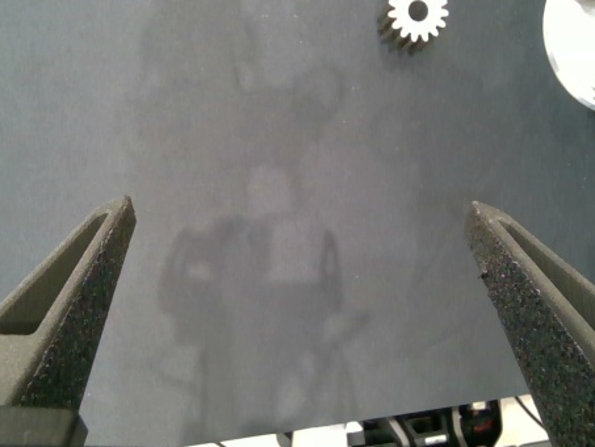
**Question:** How far does the camera sit from pixel <529, 170>?
[1] 0.71 m
[2] 0.08 m
[3] 0.17 m
[4] 0.34 m
**Answer:** [4]

**Question:** How far away does pixel <222, 364> sit from the point where this was shot?
[1] 0.31 m
[2] 0.15 m
**Answer:** [1]

**Question:** how far is it pixel <234, 11> to pixel <217, 239>
[1] 0.17 m
[2] 0.08 m
**Answer:** [1]

**Question:** If I'm looking through this camera, how far away is pixel <573, 333>?
[1] 0.08 m
[2] 0.39 m
[3] 0.18 m
[4] 0.85 m
**Answer:** [1]

**Question:** What distance is there between pixel <137, 134> and pixel <222, 364>?
[1] 0.39 m
[2] 0.18 m
[3] 0.26 m
**Answer:** [2]

**Question:** Work out how far pixel <137, 134> is from the camera's viewpoint.
[1] 0.30 m
[2] 0.44 m
[3] 0.20 m
**Answer:** [1]

**Question:** How far away from the viewer does pixel <217, 239> sit?
[1] 0.31 m
[2] 0.46 m
[3] 0.14 m
[4] 0.21 m
**Answer:** [1]

**Question:** Give the depth of pixel <139, 115> relative to the camera.
[1] 0.30 m
[2] 0.61 m
[3] 0.15 m
**Answer:** [1]

